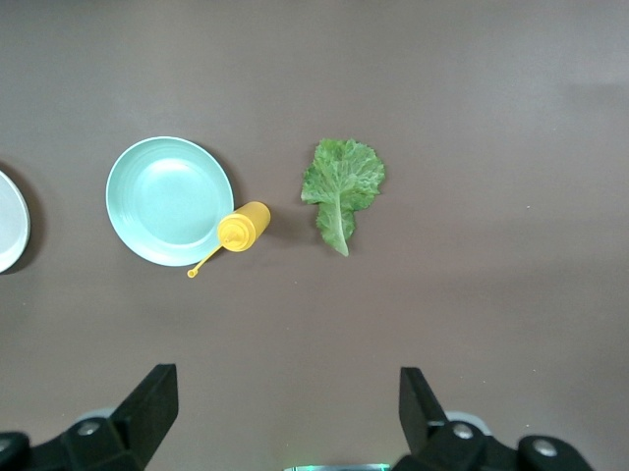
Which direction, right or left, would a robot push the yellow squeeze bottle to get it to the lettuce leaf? Right
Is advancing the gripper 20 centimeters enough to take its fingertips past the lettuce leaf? No
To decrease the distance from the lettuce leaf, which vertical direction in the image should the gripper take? Up
